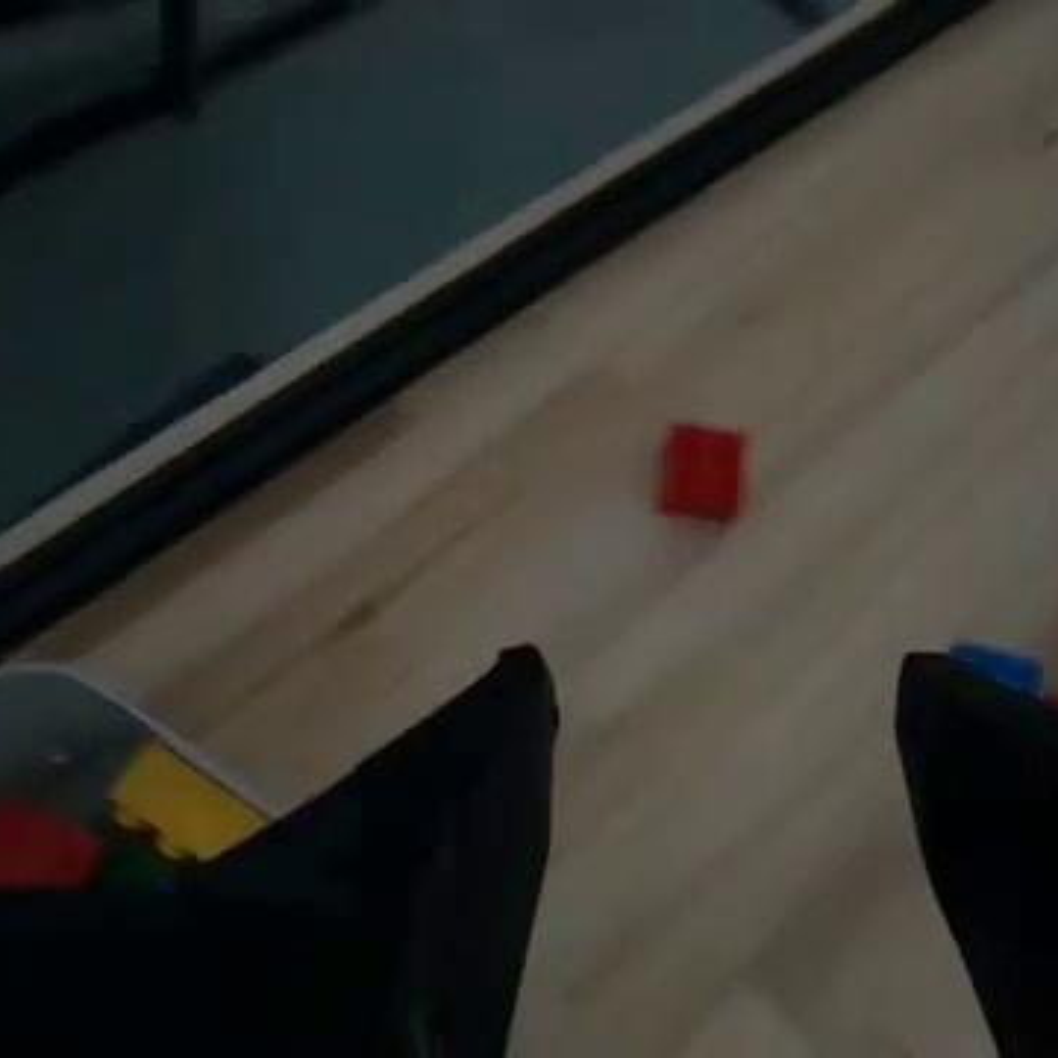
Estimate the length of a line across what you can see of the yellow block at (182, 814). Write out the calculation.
True size ≈ 2.3 cm
Edges: (162, 845), (207, 777)
Size in the image = sqrt((207 - 162)^2 + (845 - 777)^2) = 82 px
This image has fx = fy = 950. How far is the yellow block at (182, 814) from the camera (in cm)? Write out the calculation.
Depth = focal length * true size / size in the image = 950 * 2.3 / 82 = 26.6 cm
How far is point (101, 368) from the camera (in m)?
1.277
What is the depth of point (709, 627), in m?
0.371
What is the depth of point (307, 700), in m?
0.338
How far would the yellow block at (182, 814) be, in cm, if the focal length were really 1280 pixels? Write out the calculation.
Depth = focal length * true size / size in the image = 1280 * 2.3 / 82 = 35.9 cm
